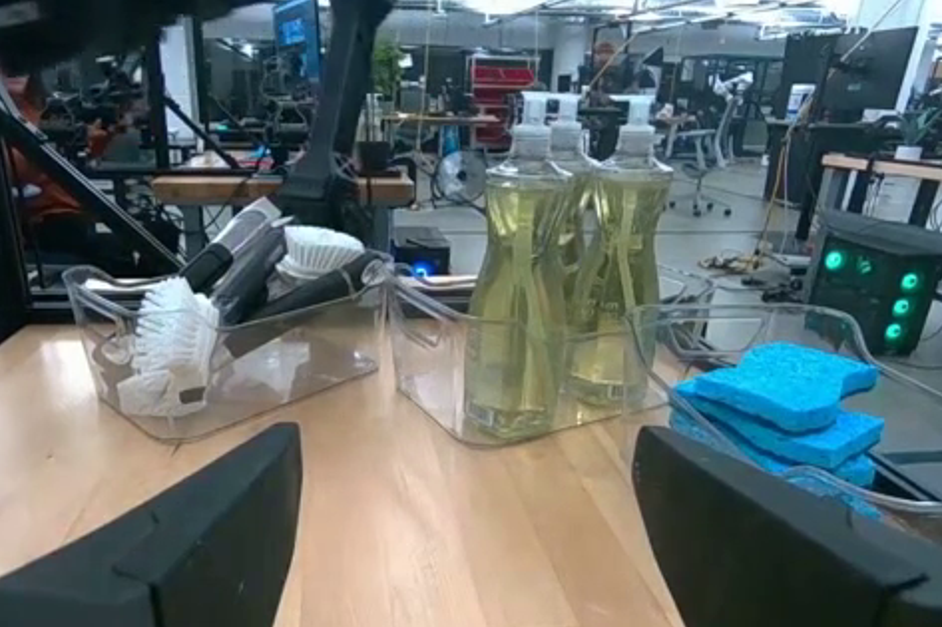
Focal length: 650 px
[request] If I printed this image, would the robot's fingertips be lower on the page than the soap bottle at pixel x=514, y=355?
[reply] Yes.
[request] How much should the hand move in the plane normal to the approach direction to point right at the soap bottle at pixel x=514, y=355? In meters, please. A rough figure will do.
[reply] 0.07 m right / 0.11 m down.
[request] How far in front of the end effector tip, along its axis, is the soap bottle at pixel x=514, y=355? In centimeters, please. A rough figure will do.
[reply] 36 cm.
